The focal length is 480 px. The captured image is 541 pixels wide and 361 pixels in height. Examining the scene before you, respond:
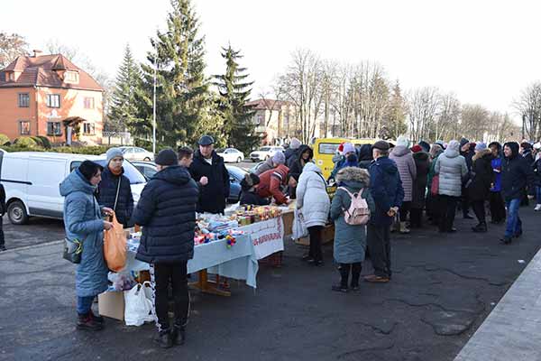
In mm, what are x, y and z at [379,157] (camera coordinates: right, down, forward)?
(1559, -330, 6820)

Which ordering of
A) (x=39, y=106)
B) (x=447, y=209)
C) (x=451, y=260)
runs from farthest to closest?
1. (x=39, y=106)
2. (x=447, y=209)
3. (x=451, y=260)

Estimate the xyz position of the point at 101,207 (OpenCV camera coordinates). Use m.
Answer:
(-1.94, 0.31, 5.46)

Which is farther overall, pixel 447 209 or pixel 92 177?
pixel 447 209

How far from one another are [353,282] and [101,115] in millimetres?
57579

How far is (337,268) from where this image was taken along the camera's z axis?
298 inches

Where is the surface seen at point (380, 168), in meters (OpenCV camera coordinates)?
(1.56, -0.17, 6.77)

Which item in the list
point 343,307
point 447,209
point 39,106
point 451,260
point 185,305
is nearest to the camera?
point 185,305

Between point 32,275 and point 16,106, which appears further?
point 16,106

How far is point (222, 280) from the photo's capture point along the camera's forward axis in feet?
21.9

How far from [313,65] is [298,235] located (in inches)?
2380

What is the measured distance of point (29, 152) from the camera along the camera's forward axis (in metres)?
11.2

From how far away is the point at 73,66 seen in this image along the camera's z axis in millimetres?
55812

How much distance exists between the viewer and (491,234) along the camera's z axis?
410 inches

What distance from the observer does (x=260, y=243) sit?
689 cm

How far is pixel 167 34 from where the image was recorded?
142 ft

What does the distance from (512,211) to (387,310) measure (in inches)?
191

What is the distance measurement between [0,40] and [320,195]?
68.7 m

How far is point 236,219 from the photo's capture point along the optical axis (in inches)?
265

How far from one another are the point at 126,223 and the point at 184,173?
2.19 m

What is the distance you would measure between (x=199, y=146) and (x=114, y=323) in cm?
281

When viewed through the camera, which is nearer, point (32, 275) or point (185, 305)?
point (185, 305)

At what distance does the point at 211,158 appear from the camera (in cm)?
703
